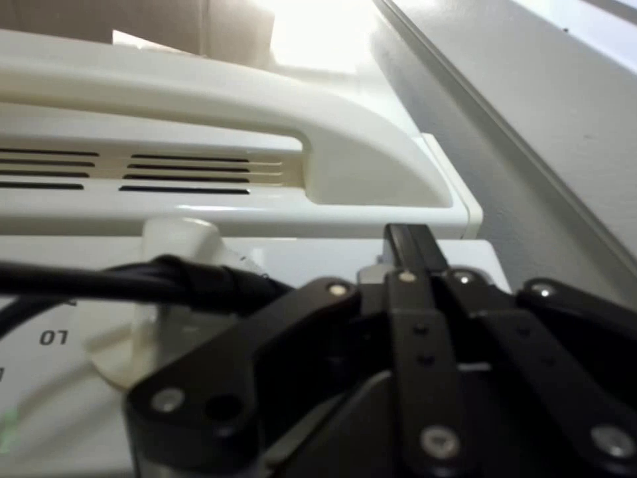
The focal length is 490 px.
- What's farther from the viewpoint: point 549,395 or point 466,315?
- Ranking point 549,395 and point 466,315 by depth, the farther comes out as point 466,315.
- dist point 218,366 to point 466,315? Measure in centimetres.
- Point 218,366 and point 466,315 sit about 5.6 cm from each other.
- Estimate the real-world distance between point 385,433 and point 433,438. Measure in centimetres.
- Measured in 3D, the distance from point 385,433 to point 433,438 is 0.9 cm.
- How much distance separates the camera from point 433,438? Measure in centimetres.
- In this image, the depth of point 433,438 is roughly 6.9 cm.
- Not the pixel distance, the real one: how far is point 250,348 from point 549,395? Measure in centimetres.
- Measured in 3D, the distance from point 250,348 to point 549,395 is 5.4 cm.
